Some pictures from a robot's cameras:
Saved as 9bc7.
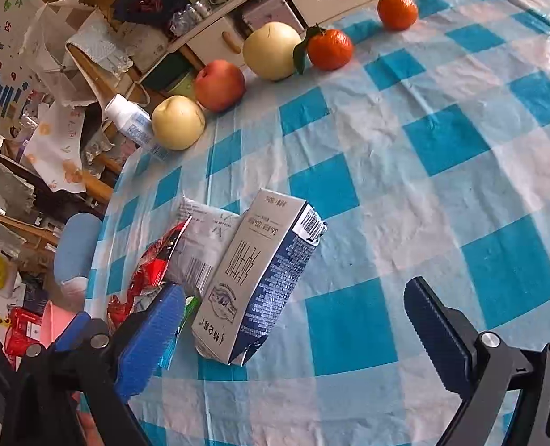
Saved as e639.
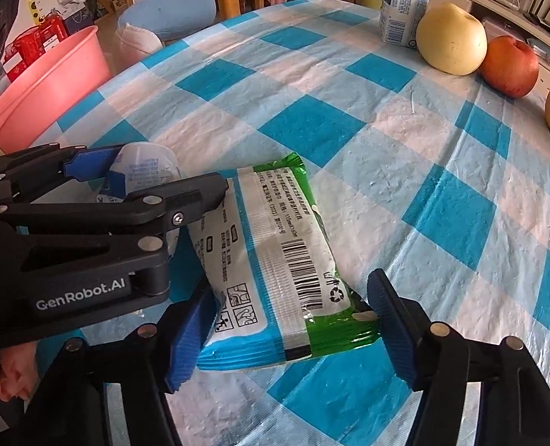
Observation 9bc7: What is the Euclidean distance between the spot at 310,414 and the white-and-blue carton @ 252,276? Just about 10.4cm.
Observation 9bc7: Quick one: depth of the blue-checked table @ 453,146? The blue-checked table @ 453,146 sits about 16.8cm away.
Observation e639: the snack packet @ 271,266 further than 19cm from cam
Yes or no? no
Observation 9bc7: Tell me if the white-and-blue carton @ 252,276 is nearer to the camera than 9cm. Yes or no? no
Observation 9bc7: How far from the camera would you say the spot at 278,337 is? Roughly 18.8cm from the viewpoint.
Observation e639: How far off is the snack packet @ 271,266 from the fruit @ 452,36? Approximately 26.5cm.
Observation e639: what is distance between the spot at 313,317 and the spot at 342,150 It comes to 11.3cm.
